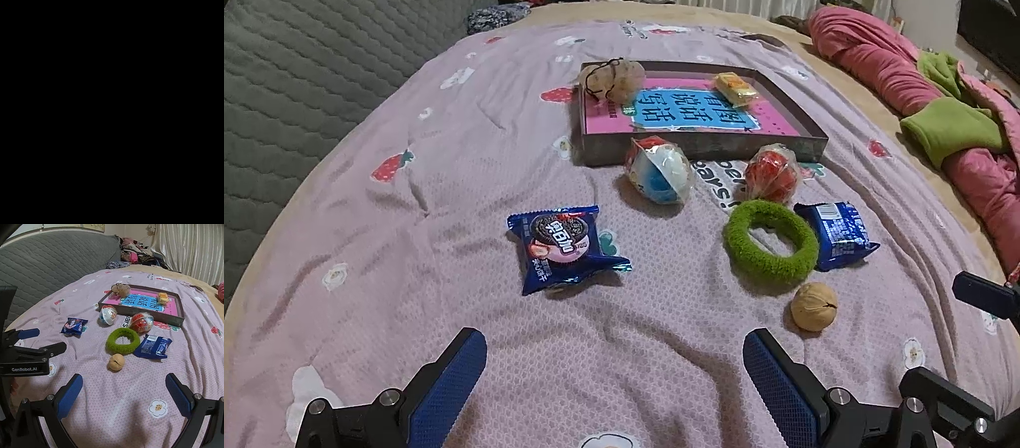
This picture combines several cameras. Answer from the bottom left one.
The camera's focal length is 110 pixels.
> How wide should I open the fingers to get around the walnut at [116, 361]? Reply in plain English.
Just about 1.2 in.
> Range to the tray at [179, 320]? Reply in plain English.
The tray at [179, 320] sits about 12.0 in away.
> How far away does the walnut at [116, 361] sit from the point where this was shot? Reply in plain English.
It's about 7.5 in away.
